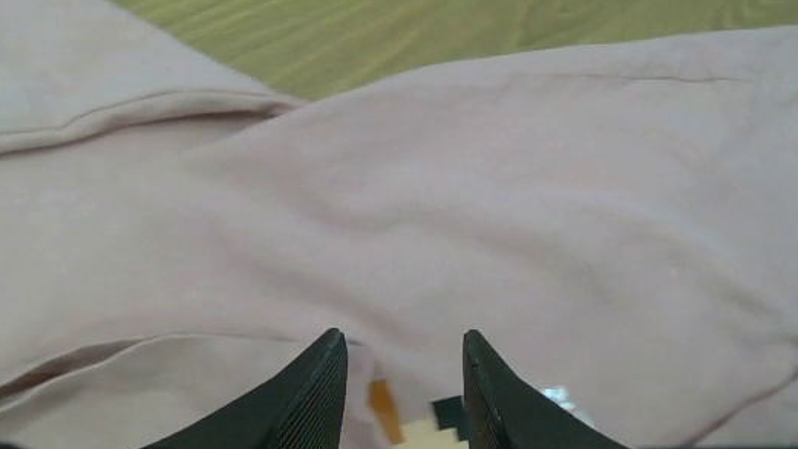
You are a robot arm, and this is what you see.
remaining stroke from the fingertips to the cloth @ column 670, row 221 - 14.5 centimetres
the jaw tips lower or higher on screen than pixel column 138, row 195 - Lower
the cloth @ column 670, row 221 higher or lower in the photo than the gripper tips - Higher
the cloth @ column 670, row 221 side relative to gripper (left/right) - Right
